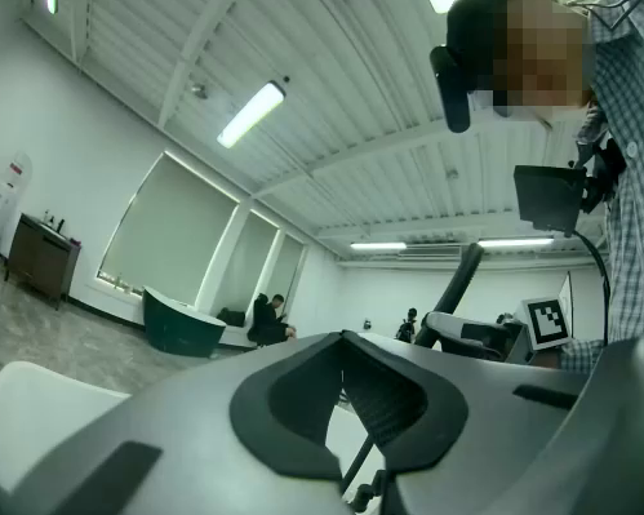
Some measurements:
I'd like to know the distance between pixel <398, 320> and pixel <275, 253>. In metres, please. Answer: It comes to 3.19 m.
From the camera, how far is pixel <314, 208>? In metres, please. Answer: I'd estimate 3.89 m.
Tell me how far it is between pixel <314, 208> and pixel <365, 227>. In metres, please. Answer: The distance is about 1.14 m.
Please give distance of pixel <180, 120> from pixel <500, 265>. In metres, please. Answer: 6.25 m or so.
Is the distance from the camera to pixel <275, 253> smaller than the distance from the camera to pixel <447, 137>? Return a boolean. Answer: false
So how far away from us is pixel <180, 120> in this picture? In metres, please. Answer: I'd estimate 2.23 m.
